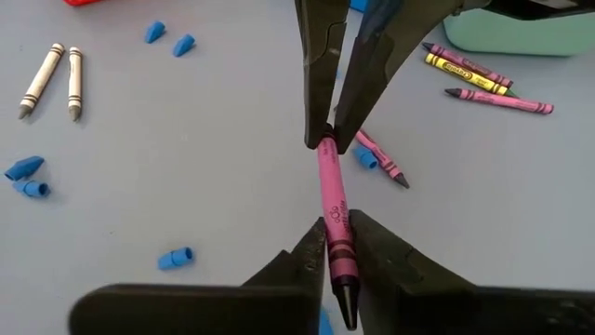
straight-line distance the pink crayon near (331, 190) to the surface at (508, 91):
25 cm
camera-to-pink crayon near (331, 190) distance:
11 cm
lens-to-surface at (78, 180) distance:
24 cm
